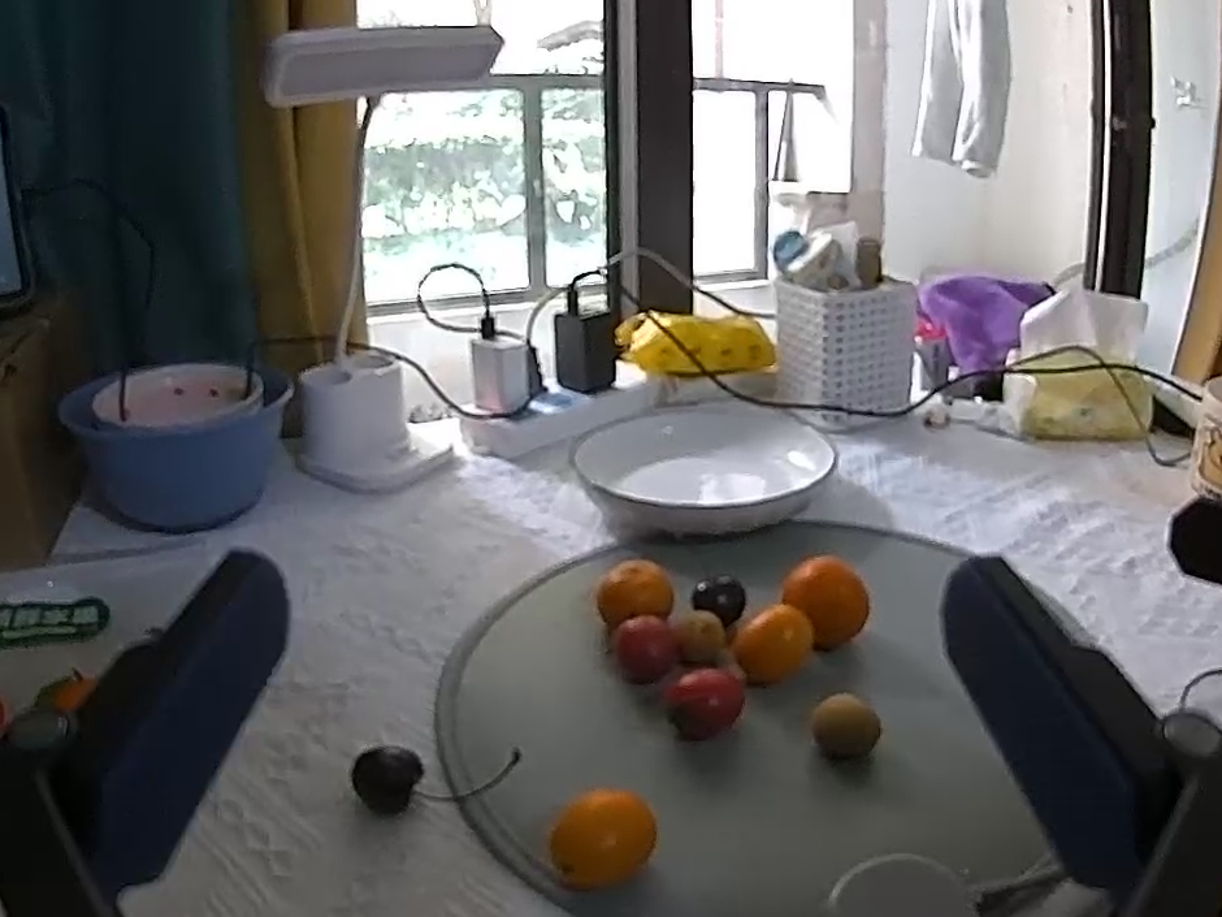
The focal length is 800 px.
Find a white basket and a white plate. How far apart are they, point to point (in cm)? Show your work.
White basket: at (843, 347), depth: about 61.2 cm
White plate: at (713, 471), depth: about 55.7 cm
Gap in the image plane: about 14.1 cm
Depth gap = 61.2 - 55.7 = 5.5 cm
Total distance = sqrt(gap in the image plane^2 + depth gap^2) = sqrt(14.1^2 + 5.5^2) = 15.1 cm
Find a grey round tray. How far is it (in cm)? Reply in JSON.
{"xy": [762, 822], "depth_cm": 24.9}
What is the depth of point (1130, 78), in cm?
100.5
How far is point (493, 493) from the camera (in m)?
0.543
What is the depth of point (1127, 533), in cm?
42.0
